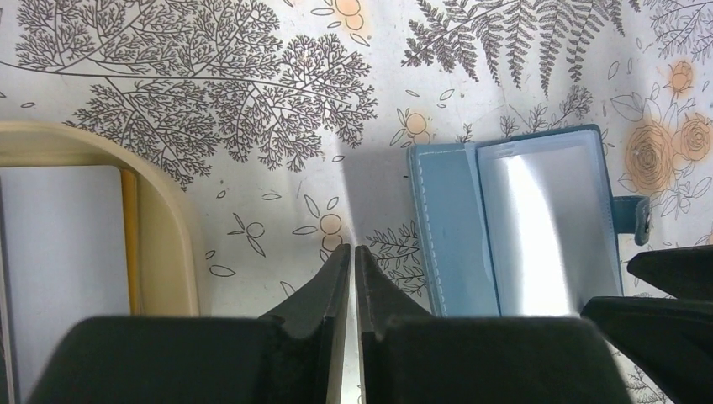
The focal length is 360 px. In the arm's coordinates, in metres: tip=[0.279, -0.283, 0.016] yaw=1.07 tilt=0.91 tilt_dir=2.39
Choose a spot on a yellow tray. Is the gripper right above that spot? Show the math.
Yellow tray: at (38, 143)
Going straight down, the gripper lands at: (346, 248)
Error right in the image ≈ -0.106 m
Error up in the image ≈ 0.038 m
Image right, in the arm's axes = (cos(yaw), sin(yaw)) = (cos(1.07), sin(1.07)) = (0.480, 0.877)
Image up, in the arm's axes = (-sin(yaw), cos(yaw)) = (-0.877, 0.480)
Move = error right × image right + error up × image up = -0.106 × (0.480, 0.877) + 0.038 × (-0.877, 0.480) = (-0.084, -0.075) m
Target = tip + move = (0.279, -0.283) + (-0.084, -0.075) = (0.195, -0.358) m
Distance to move = √((-0.084)² + (-0.075)²) = 0.113 m
Lined up (within 0.02 m)? 0.113 ≥ 0.02, so no
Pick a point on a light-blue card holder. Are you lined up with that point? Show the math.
Light-blue card holder: at (496, 195)
Going straight down, the gripper lands at: (346, 248)
Error right in the image ≈ 0.061 m
Error up in the image ≈ 0.023 m
Image right, in the arm's axes = (cos(yaw), sin(yaw)) = (cos(1.07), sin(1.07)) = (0.480, 0.877)
Image up, in the arm's axes = (-sin(yaw), cos(yaw)) = (-0.877, 0.480)
Move = error right × image right + error up × image up = 0.061 × (0.480, 0.877) + 0.023 × (-0.877, 0.480) = (0.009, 0.065) m
Target = tip + move = (0.279, -0.283) + (0.009, 0.065) = (0.288, -0.218) m
Distance to move = √(0.009² + 0.065²) = 0.066 m
Lined up (within 0.02 m)? 0.066 ≥ 0.02, so no
